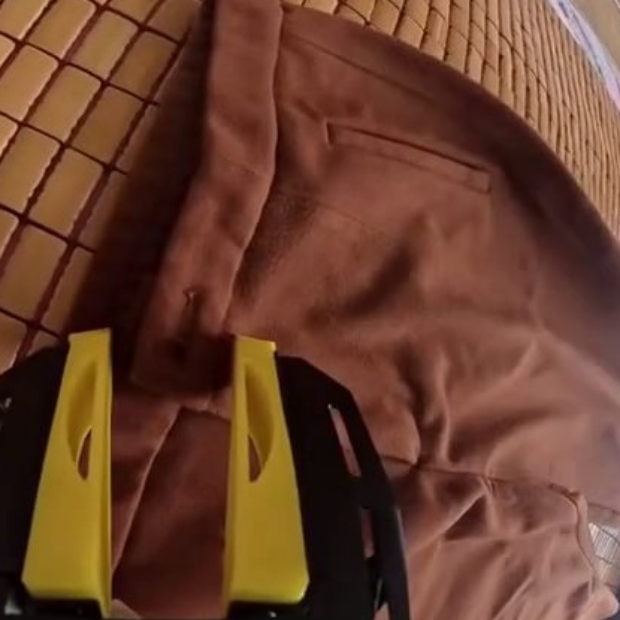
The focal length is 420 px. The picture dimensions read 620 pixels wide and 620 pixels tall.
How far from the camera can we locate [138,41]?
201 millimetres

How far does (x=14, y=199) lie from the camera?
16.3 centimetres

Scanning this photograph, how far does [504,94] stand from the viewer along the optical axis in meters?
0.41

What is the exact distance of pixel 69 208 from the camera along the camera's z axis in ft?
0.58

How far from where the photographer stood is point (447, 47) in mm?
362

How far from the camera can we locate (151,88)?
8.03 inches

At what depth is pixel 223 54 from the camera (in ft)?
0.67

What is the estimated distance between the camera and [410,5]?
34.0 centimetres

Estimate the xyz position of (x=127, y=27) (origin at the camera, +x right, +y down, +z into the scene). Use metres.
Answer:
(-0.093, -0.167, 0.197)

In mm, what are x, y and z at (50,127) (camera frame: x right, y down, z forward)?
(-125, -96, 173)

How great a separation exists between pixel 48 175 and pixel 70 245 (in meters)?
0.04

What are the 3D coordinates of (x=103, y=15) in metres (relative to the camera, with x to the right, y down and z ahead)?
(-0.105, -0.174, 0.189)

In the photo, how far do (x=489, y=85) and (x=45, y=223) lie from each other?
0.43 meters

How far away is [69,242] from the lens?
0.585ft
